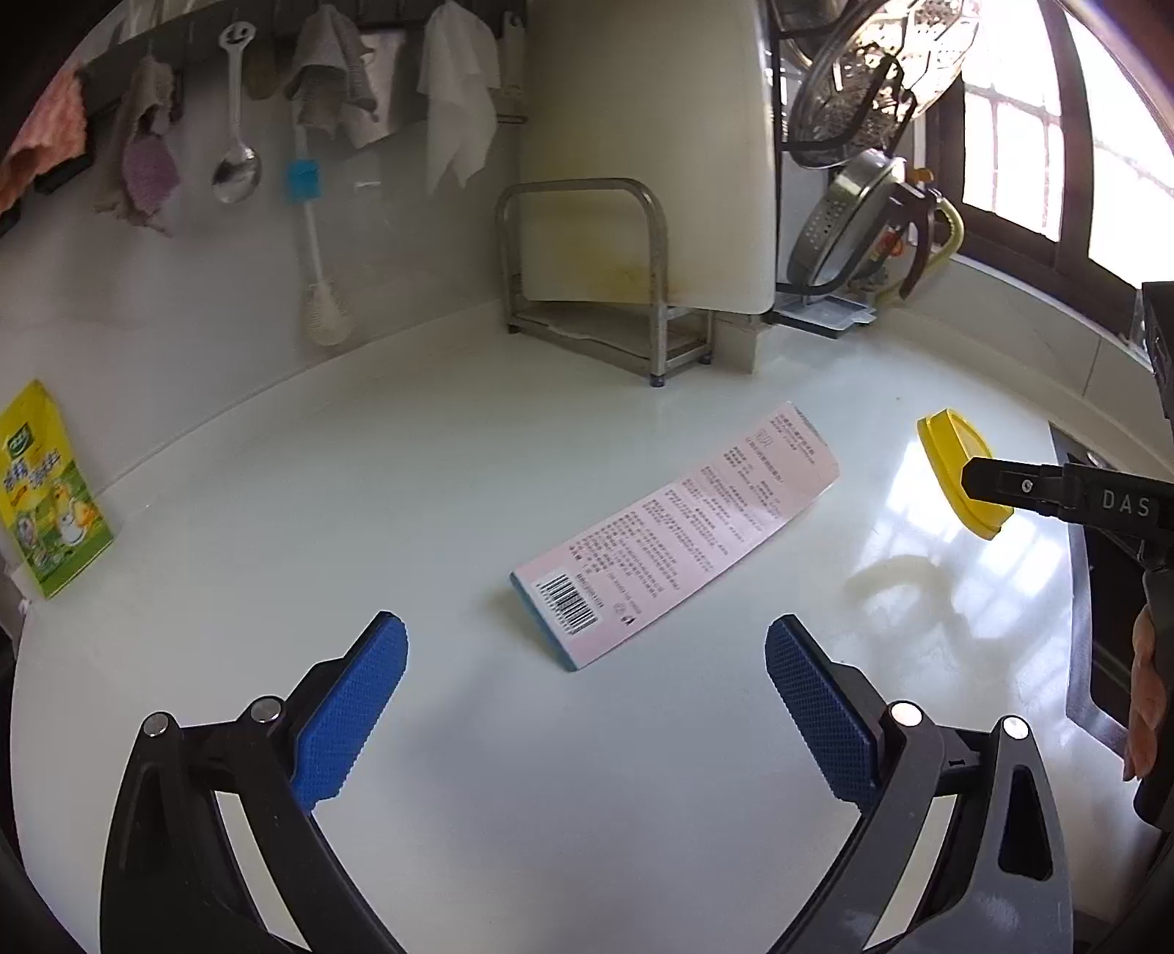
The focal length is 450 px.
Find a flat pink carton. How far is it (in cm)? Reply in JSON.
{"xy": [679, 533], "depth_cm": 21.1}
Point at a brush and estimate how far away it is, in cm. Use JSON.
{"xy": [312, 241], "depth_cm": 30.2}
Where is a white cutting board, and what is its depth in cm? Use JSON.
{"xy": [685, 147], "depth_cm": 25.0}
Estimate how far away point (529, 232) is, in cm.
40.2
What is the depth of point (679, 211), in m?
0.28
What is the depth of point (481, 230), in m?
0.41
